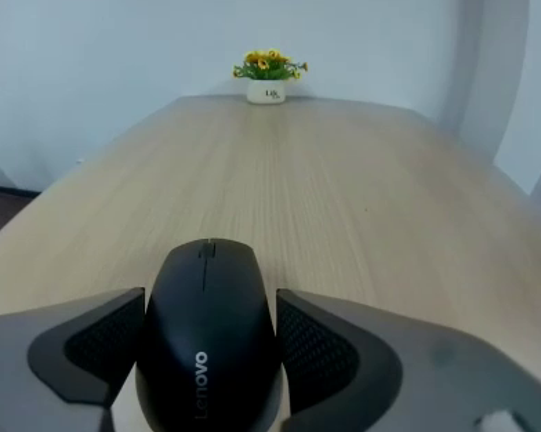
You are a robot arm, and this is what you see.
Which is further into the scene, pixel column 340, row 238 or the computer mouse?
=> pixel column 340, row 238
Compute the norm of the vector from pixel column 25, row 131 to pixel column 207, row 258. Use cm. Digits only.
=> 166.3
